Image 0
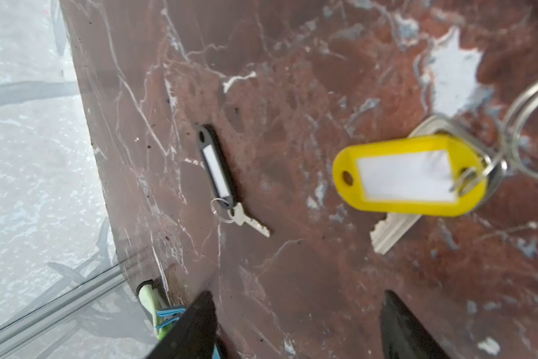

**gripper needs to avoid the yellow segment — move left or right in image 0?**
Left

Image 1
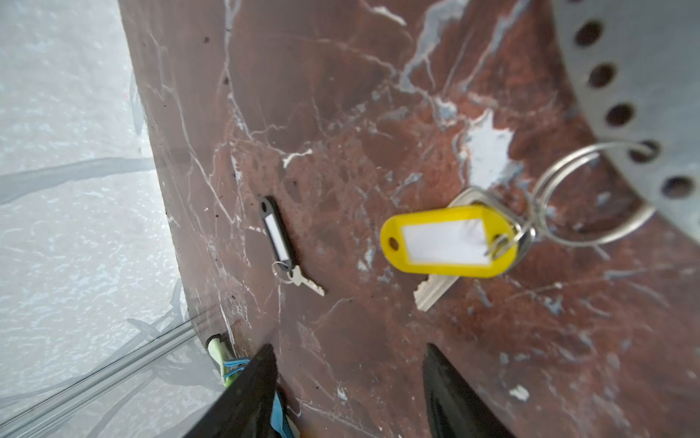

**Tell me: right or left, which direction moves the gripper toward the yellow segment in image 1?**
Right

